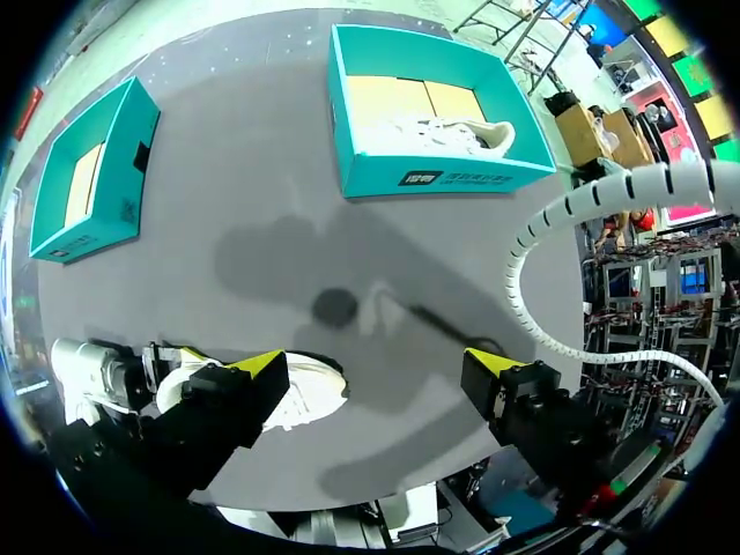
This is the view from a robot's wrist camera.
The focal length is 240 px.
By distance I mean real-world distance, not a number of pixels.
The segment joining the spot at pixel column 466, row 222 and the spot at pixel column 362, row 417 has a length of 39.8 centimetres.
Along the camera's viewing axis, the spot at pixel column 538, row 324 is 46.2 centimetres out.
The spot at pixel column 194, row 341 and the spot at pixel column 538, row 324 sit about 68.9 centimetres from each other.
